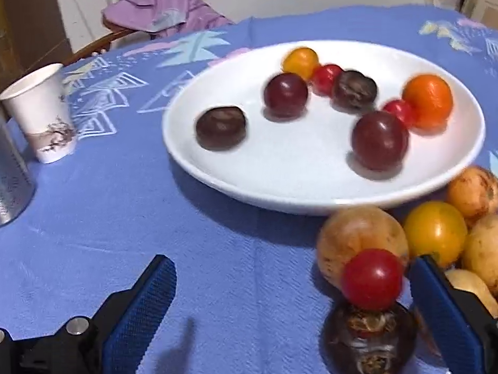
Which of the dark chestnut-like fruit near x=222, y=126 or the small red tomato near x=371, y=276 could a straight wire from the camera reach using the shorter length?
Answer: the small red tomato
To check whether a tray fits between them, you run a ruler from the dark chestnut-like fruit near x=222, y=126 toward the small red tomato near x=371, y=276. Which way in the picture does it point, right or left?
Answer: right
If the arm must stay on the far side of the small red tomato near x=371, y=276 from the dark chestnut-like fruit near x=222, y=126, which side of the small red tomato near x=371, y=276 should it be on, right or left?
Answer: right
